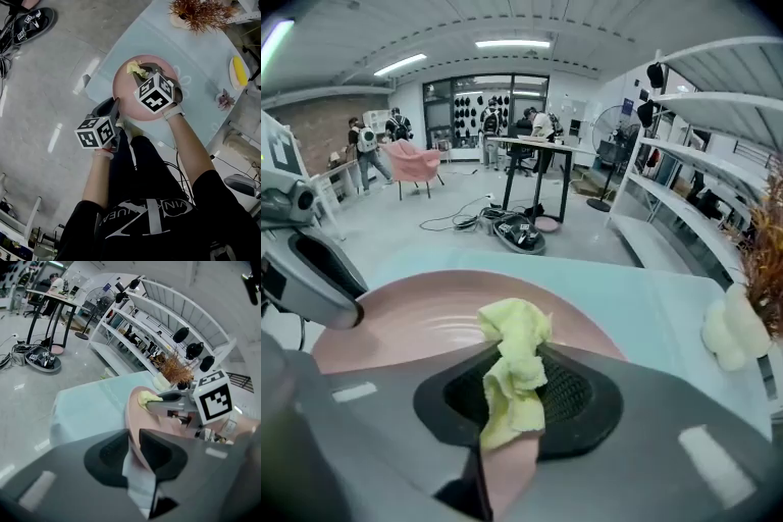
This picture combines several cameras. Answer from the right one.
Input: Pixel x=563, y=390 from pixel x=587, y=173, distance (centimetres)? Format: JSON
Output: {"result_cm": 369.3}
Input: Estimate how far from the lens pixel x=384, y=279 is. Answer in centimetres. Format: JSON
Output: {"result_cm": 15.1}
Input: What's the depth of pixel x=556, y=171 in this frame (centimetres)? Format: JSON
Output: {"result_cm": 350.7}
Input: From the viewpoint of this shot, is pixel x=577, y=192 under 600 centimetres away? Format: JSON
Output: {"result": true}
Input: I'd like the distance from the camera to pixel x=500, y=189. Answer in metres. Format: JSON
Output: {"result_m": 2.224}
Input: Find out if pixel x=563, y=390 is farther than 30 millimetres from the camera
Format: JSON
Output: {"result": true}
